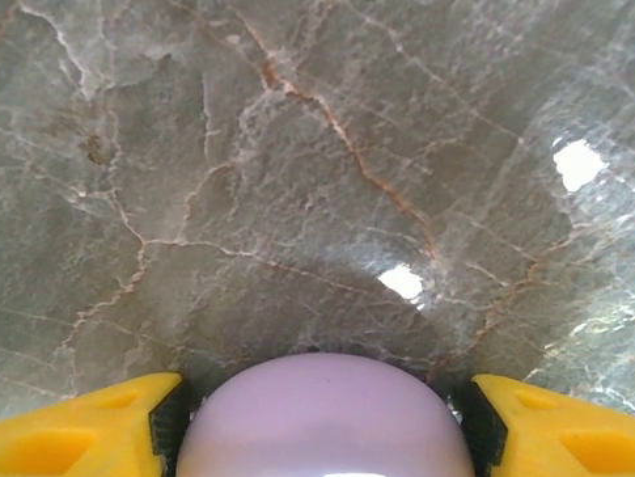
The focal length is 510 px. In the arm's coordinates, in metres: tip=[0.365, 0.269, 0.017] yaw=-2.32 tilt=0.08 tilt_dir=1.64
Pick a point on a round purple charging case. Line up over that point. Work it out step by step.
Round purple charging case: at (312, 438)
Spot straight below the gripper: (326, 398)
Error right in the picture ≈ -0.001 m
Error up in the picture ≈ 0.006 m (measured parallel to the ground, though from here the point appears below the landing spot)
Picture right, in the arm's axes = (cos(yaw), sin(yaw)) = (cos(-2.32), sin(-2.32)) = (-0.681, -0.732)
Picture up, in the arm's axes = (-sin(yaw), cos(yaw)) = (0.732, -0.681)
Move = error right * picture right + error up * picture up = -0.001 * (-0.681, -0.732) + 0.006 * (0.732, -0.681) = (0.005, -0.003) m
New position = tip + move = (0.365, 0.269) + (0.005, -0.003) = (0.370, 0.266) m
Distance to move = sqrt(0.005^2 + (-0.003)^2) = 0.006 m
Lined up to begin with (within 0.02 m)? 0.006 < 0.02, so yes
